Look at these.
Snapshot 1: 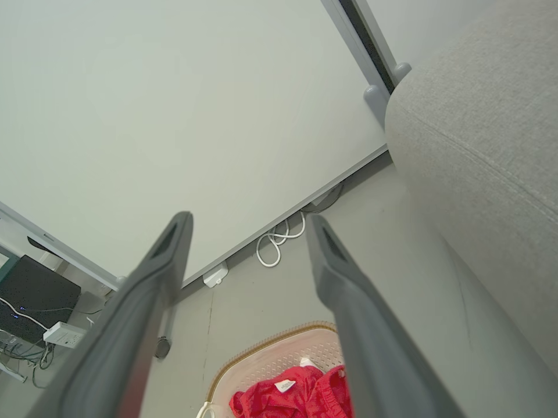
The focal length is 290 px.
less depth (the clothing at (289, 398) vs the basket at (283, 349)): clothing
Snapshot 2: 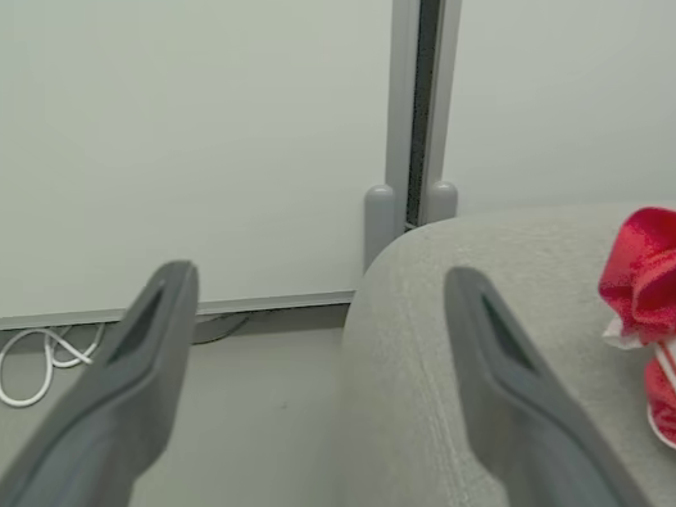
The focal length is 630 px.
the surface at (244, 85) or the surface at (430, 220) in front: surface at (244, 85)
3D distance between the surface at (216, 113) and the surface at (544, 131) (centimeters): 40.3
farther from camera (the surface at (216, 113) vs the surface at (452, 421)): surface at (216, 113)
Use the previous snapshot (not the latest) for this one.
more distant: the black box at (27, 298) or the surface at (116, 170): black box at (27, 298)
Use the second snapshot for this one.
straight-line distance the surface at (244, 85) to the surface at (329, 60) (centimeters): 9.9
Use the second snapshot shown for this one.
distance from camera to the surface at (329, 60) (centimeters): 70.1
